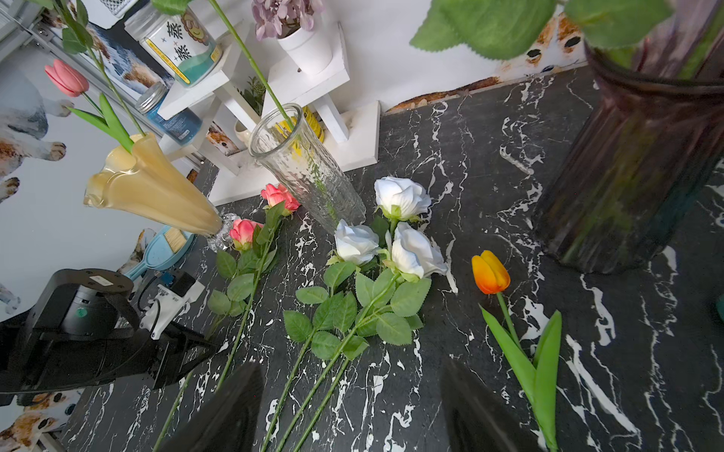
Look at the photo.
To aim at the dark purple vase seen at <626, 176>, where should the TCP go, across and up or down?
Move 18.8 centimeters to the right and 4.1 centimeters up.
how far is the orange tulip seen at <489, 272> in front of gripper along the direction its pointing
About 16.7 centimeters, forward only.
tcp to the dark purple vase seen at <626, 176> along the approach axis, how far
Still 10.9 centimeters.
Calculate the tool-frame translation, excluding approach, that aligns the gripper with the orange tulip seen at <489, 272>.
To line the gripper up with the orange tulip seen at <489, 272> in its own frame, it should move 15.0 centimeters to the right and 7.6 centimeters down.
